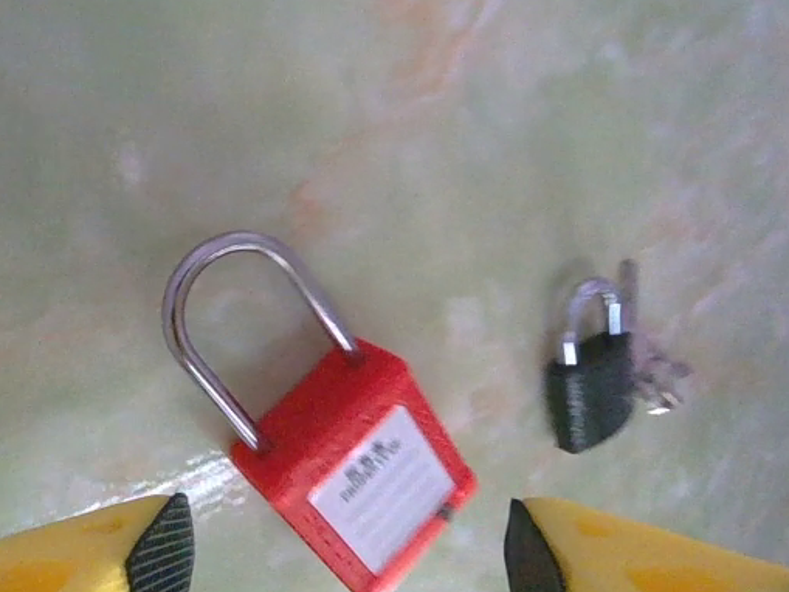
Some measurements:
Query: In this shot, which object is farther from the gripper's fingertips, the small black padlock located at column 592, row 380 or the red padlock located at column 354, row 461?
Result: the small black padlock
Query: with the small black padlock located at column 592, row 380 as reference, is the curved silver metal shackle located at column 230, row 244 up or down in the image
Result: up
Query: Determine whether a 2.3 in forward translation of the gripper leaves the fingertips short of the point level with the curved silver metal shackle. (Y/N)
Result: N
